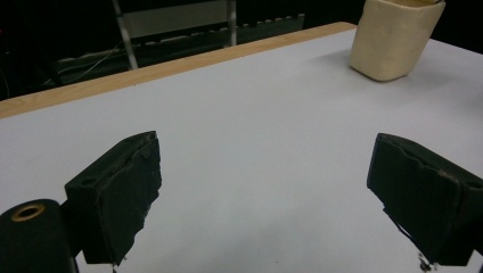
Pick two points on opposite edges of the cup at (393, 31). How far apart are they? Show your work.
Actual size ~ 10.4 cm
Opposite edges: (361, 16), (424, 47)
Size in pixels = sqrt((424 - 361)**2 + (47 - 16)**2) = 70 px
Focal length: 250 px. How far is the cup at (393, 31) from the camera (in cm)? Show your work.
Distance = focal length * actual size / size in pixels = 250 * 10.4 / 70 = 37.1 cm
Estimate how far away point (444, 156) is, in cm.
27.2
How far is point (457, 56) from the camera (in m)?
0.47
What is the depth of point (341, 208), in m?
0.22
